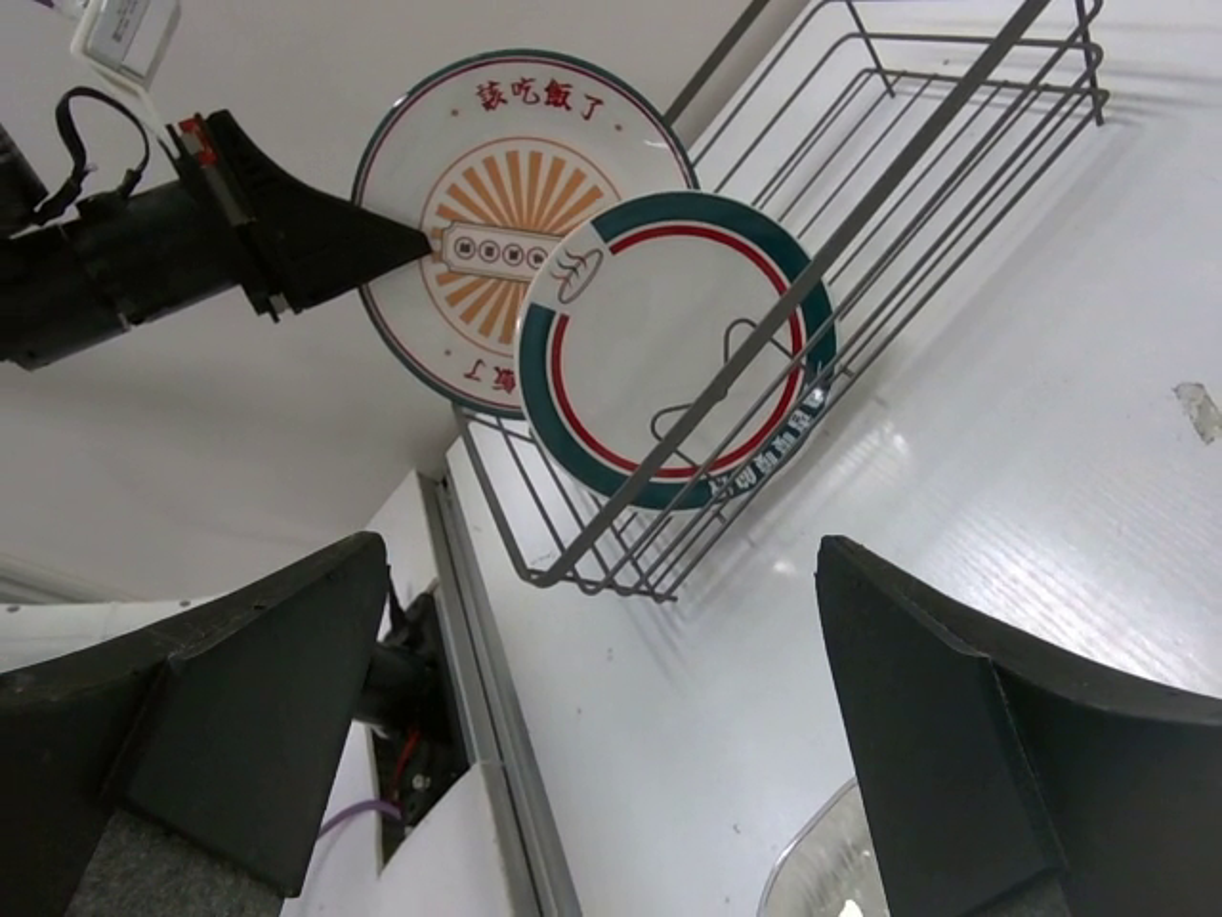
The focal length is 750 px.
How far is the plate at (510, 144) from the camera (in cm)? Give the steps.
True size ≈ 19.0 cm
Edges: (391, 347), (602, 71)
Size in pixels = √((602 - 391)² + (347 - 71)²) = 347 px
Depth = focal length × true size / size in pixels = 750 × 19.0 / 347 = 41.1 cm
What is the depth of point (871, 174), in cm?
51.4
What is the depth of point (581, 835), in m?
0.43
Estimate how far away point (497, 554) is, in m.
0.64
